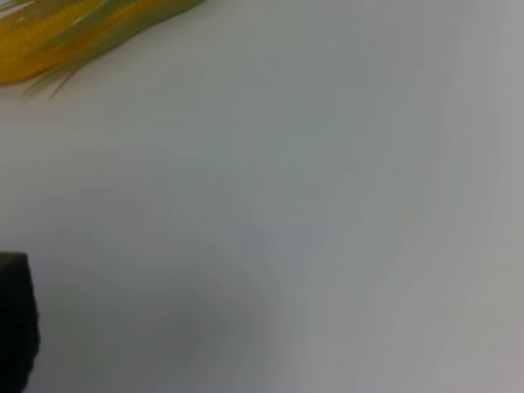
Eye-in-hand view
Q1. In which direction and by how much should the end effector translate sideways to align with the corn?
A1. Left 11.1 cm.

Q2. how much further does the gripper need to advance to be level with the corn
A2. About 30.3 cm.

